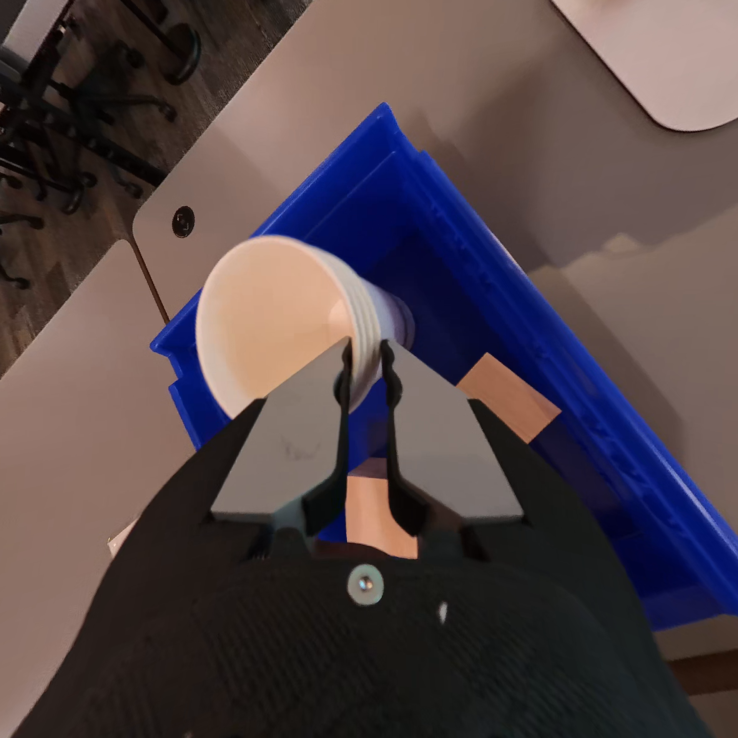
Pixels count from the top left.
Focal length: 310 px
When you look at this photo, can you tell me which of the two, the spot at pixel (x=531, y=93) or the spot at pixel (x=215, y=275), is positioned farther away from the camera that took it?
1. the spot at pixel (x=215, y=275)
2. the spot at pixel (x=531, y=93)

2. the spot at pixel (x=531, y=93)

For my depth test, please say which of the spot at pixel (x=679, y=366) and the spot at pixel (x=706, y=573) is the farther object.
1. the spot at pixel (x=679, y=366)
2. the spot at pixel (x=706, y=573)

1. the spot at pixel (x=679, y=366)

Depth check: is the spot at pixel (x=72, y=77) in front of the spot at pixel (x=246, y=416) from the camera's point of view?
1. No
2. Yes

1. No

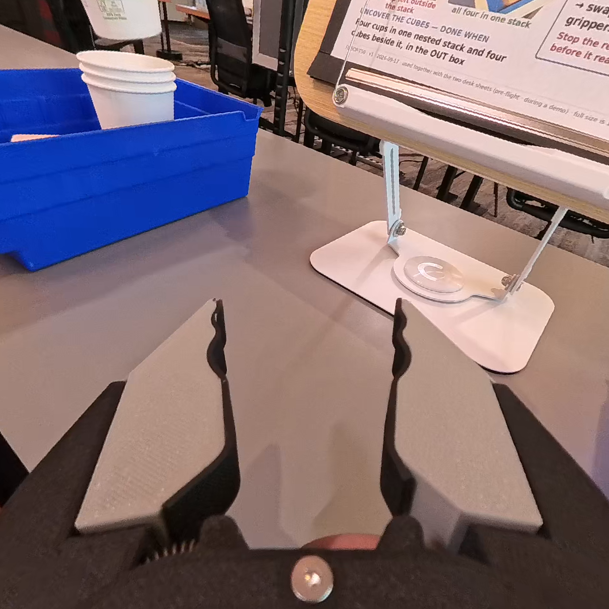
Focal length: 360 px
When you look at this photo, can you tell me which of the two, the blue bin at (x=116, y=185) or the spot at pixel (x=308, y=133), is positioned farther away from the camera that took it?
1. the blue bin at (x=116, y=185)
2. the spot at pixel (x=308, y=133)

2. the spot at pixel (x=308, y=133)

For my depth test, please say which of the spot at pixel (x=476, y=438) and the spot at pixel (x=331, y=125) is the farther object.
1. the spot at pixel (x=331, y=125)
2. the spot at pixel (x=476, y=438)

1. the spot at pixel (x=331, y=125)

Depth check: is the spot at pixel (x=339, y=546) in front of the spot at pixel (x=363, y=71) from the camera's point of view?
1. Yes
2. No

1. Yes

